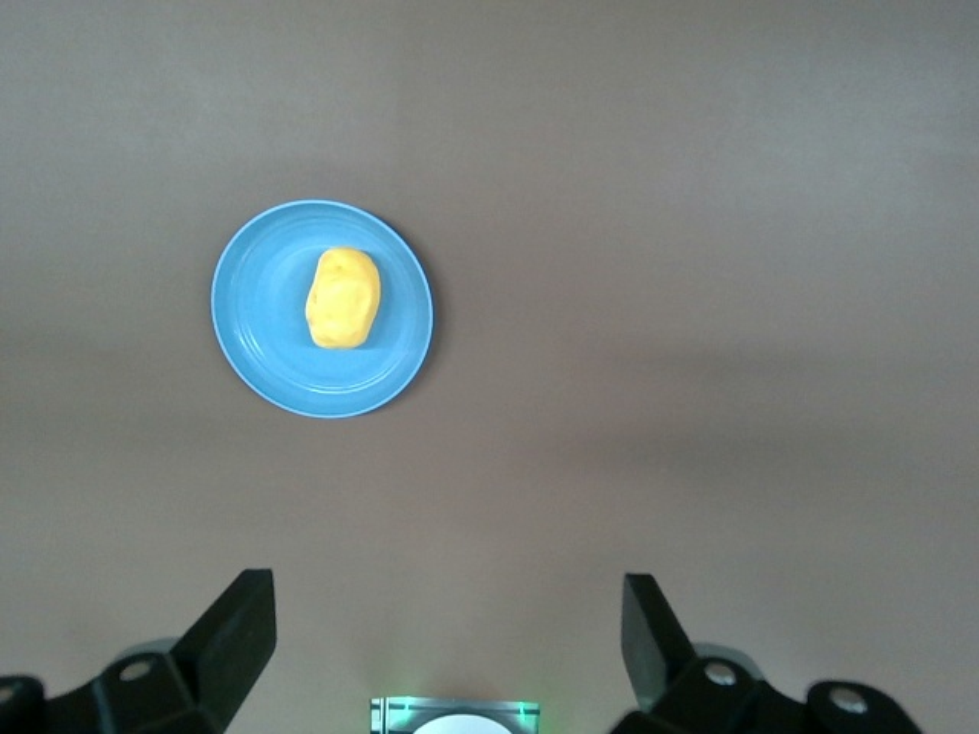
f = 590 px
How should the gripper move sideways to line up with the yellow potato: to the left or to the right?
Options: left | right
left
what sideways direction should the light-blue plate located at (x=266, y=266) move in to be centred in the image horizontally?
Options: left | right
right
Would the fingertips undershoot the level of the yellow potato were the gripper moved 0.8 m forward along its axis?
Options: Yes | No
No
